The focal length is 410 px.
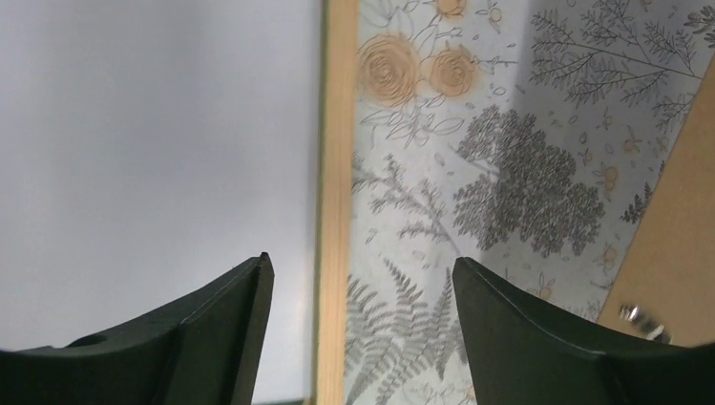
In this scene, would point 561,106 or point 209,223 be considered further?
point 561,106

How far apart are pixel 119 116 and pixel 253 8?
8.3 centimetres

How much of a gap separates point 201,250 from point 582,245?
9.86 inches

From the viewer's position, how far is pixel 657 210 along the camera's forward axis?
17.2cm

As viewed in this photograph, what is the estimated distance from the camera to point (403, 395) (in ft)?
0.866

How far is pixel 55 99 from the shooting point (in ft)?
0.622

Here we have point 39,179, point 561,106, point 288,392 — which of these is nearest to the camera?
point 39,179

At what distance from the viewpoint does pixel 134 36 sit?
0.635 ft

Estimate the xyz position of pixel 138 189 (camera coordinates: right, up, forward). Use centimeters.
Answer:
(-10.8, 0.6, 20.4)

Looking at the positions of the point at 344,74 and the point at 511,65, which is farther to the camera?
the point at 511,65

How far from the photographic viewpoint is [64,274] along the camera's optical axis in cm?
20.1

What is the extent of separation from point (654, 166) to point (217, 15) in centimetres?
30.6

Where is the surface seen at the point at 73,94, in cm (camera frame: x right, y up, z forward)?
(-13.1, 5.0, 19.1)

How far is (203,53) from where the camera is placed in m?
0.202

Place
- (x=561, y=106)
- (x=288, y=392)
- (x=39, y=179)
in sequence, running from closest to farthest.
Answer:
1. (x=39, y=179)
2. (x=288, y=392)
3. (x=561, y=106)

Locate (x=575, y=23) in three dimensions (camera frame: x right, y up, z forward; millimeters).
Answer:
(138, 113, 256)

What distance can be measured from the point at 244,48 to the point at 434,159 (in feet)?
0.394

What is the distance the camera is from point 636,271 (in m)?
0.179

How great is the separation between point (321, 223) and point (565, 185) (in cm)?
16.9

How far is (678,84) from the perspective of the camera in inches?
11.25

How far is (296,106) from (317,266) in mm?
87

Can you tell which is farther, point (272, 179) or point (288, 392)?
point (288, 392)

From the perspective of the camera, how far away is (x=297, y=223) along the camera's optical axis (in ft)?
0.747
